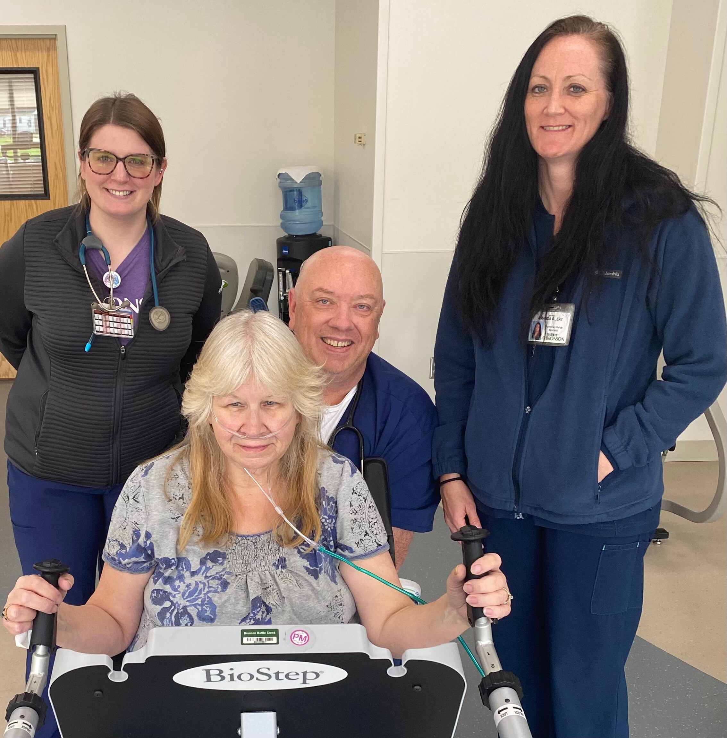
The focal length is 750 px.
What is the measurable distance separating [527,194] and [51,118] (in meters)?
4.70

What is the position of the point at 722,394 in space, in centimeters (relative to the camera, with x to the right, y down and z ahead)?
(193, 14, 403)

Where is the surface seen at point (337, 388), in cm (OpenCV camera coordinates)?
(-7, 5, 190)

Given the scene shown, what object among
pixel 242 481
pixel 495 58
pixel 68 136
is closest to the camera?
pixel 242 481

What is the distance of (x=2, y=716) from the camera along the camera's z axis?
226cm

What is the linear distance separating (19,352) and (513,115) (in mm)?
1450

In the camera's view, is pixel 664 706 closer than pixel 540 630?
No

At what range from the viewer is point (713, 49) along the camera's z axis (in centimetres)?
360

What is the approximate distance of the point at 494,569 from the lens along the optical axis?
1.12 meters

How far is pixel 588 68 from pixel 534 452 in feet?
2.59

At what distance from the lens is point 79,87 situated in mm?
5266

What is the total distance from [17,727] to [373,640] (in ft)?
2.38

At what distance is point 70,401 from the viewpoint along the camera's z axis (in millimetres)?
1794

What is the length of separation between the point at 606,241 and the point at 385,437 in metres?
0.68

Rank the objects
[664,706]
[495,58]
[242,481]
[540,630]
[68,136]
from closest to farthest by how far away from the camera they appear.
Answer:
[242,481], [540,630], [664,706], [495,58], [68,136]

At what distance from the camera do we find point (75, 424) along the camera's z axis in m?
1.79

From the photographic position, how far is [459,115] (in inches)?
152

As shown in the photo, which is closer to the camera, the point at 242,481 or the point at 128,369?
the point at 242,481

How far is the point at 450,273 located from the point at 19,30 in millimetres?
4667

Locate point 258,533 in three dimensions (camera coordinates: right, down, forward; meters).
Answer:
(-0.20, 0.32, 1.45)

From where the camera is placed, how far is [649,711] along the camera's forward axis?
7.52 ft

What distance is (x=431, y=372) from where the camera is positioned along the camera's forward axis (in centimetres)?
387
